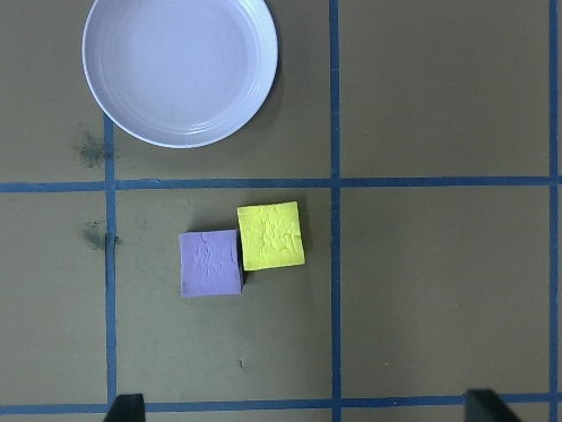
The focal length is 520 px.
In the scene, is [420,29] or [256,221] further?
[420,29]

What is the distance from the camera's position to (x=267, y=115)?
0.562 m

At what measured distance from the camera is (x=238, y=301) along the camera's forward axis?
22.03 inches

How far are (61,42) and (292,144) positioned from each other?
0.878 feet

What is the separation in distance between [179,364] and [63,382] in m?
0.123

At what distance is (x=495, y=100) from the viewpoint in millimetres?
578

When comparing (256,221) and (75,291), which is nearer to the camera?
(256,221)

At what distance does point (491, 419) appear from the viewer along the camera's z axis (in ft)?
0.426

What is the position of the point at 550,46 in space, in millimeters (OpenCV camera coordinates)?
(295, -180, 583)

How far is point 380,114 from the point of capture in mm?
570

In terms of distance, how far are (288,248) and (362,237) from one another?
0.338ft

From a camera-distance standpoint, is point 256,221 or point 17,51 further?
point 17,51

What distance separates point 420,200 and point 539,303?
0.174 m

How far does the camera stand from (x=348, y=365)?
22.34 inches

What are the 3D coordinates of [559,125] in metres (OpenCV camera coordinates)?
(0.305, -0.094, 0.583)

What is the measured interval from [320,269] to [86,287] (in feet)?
0.821

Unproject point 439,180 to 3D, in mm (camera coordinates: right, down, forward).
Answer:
(172, -33, 574)

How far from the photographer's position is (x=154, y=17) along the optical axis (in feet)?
1.799

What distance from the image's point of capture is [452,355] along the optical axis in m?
0.575

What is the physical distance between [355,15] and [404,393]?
412 mm

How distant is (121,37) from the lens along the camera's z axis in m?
0.543
